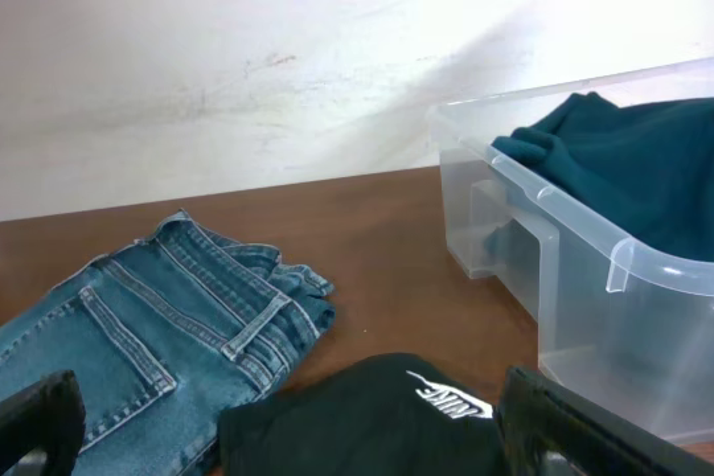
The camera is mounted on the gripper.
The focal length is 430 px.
(1) Given the gripper's current pointing direction, how far ahead of the fingertips is the black garment @ <373, 410> in centimeters?
Solution: 9.6
(2) With depth held fixed, what translation aligns the gripper with the black garment @ <373, 410> in centimeters?
Solution: right 4.3 / down 11.3
